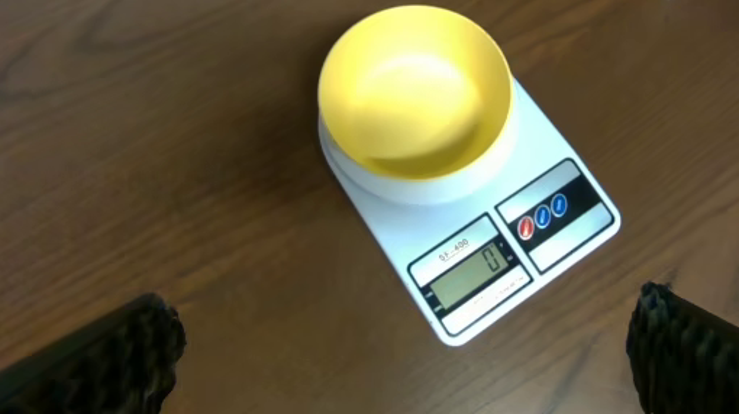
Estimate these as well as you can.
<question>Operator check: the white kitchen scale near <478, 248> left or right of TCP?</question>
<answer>To line up with the white kitchen scale near <478, 248>, the gripper must shift right.</answer>
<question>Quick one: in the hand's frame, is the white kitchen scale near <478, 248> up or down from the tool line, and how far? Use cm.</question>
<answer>The up/down move of the end effector in its own frame that lines it up with the white kitchen scale near <478, 248> is 12.6 centimeters down.</answer>
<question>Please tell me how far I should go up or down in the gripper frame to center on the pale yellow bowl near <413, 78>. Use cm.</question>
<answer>The up/down offset of the pale yellow bowl near <413, 78> from the tool axis, in the end effector's frame, is 2.8 centimeters down.</answer>
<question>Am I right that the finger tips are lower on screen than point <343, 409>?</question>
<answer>No.</answer>
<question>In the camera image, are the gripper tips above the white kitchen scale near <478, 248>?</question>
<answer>No.</answer>
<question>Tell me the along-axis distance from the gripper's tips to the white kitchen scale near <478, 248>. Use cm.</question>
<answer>Moving straight along its axis, the tool tip reaches the level of the white kitchen scale near <478, 248> after 18.8 centimeters.</answer>
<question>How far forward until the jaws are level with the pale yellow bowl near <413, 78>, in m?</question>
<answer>Along where the gripper points, the separation between its tips and the pale yellow bowl near <413, 78> is 0.255 meters.</answer>
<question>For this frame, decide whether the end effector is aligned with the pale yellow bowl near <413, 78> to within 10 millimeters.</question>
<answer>no</answer>
